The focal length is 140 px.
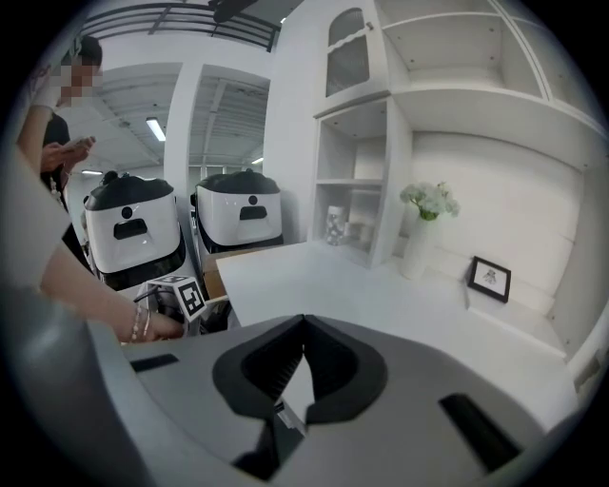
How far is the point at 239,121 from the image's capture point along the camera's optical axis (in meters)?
2.224

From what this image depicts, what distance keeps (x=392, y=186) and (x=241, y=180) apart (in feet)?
2.356

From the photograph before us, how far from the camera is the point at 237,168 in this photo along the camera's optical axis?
4849 mm

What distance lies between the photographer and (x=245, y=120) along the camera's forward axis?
223.2 centimetres

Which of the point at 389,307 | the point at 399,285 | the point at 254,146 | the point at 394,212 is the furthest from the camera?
the point at 254,146

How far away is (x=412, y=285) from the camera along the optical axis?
0.326m

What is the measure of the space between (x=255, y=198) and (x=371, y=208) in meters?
0.613

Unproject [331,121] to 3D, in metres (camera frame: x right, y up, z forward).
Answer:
(0.087, 0.441, 0.419)

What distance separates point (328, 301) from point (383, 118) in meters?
0.557

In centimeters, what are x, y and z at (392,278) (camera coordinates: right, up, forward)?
(23.9, -9.8, 36.1)

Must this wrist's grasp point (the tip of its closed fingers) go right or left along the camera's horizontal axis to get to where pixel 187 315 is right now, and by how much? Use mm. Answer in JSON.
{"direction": "left", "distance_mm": 181}

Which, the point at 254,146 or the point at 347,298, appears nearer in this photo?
the point at 347,298

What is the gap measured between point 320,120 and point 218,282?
2.383 ft

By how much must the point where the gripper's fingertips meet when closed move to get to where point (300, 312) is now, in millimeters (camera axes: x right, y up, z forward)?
(-6, -71, 134)

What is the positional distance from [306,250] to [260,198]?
48.9 centimetres

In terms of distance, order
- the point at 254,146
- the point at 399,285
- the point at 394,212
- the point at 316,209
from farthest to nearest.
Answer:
the point at 254,146 → the point at 316,209 → the point at 394,212 → the point at 399,285

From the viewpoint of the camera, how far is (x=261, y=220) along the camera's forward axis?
0.839m

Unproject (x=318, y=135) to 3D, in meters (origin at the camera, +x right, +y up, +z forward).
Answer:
(0.040, 0.395, 0.449)

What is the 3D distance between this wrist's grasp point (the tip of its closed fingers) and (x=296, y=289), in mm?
200

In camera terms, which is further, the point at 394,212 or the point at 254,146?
the point at 254,146

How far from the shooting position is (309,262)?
0.424m

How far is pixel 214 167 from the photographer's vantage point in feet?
14.453

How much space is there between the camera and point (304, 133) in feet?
2.730

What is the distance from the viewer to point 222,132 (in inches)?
102.15

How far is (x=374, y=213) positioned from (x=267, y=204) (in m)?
0.601

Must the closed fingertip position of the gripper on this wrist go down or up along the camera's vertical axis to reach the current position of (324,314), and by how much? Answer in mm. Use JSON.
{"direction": "down", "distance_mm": 75}

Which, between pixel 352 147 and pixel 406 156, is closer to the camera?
pixel 406 156
